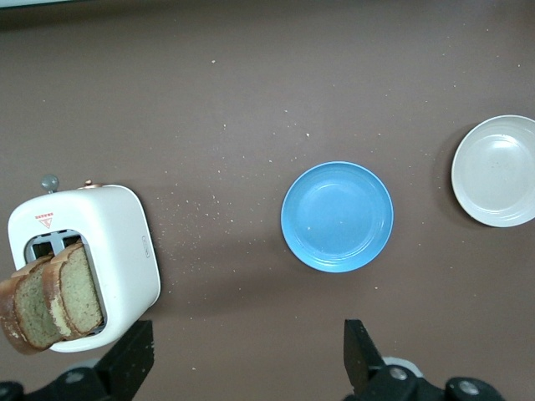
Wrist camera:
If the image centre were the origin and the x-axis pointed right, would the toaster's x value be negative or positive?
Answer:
negative
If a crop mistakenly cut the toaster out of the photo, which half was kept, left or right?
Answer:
right
